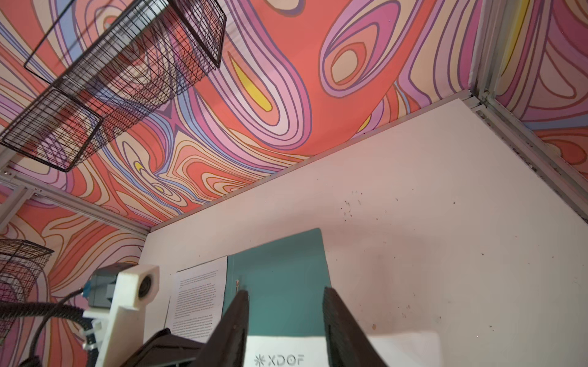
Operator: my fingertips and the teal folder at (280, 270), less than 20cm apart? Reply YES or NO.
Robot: NO.
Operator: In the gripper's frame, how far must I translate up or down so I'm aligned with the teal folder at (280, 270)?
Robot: Down 29.7cm.
